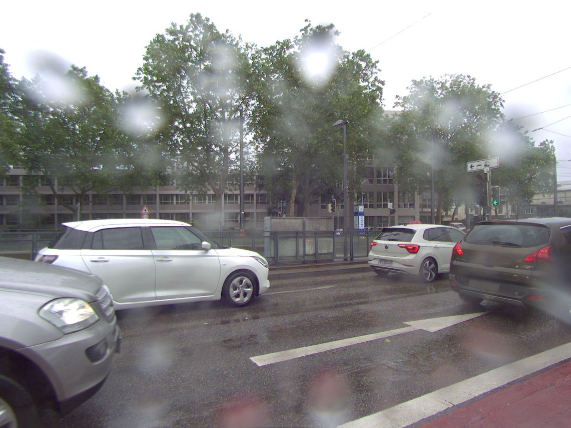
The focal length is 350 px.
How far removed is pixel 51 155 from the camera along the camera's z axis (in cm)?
4251

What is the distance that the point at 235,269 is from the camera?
19.7 feet

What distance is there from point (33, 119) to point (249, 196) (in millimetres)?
31944

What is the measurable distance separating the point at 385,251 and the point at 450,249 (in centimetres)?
312

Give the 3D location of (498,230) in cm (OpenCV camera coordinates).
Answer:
(330, 24, 548)

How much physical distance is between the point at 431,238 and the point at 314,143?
871 inches

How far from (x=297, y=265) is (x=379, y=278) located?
238 cm

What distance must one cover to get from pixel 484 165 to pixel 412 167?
2738 cm

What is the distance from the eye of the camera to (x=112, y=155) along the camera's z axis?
46351 mm

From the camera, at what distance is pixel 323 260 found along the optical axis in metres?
10.8

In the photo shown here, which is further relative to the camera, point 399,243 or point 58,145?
point 58,145

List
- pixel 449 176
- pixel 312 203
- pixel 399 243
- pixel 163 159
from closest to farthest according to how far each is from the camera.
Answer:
pixel 399 243 < pixel 163 159 < pixel 449 176 < pixel 312 203

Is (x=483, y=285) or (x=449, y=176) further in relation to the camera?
(x=449, y=176)

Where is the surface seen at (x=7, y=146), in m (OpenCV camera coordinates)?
(-23.69, -5.57, 29.71)

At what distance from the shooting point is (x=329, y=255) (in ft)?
36.5

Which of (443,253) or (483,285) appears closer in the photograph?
(483,285)

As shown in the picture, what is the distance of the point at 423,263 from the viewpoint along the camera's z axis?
28.6 feet

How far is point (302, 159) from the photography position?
34107 mm

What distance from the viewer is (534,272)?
506cm

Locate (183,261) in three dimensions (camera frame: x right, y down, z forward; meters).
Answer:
(-1.63, 0.73, 5.60)

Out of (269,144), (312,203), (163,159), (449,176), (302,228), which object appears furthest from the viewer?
(312,203)

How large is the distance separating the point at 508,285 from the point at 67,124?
5151 cm

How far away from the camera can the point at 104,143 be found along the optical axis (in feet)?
146
